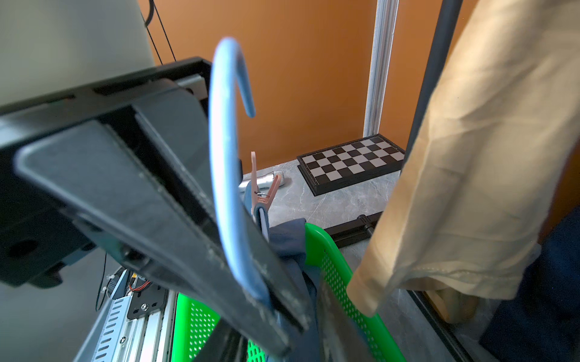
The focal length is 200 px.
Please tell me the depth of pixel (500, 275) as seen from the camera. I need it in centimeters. Roughly 12.0 centimeters.
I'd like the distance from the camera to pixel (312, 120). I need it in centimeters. Roughly 73.3 centimeters.
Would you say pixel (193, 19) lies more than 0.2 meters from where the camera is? Yes.
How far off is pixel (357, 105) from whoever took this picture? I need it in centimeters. Roughly 75.7 centimeters.
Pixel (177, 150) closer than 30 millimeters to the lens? No.
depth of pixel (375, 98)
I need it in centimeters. Roughly 73.7 centimeters.
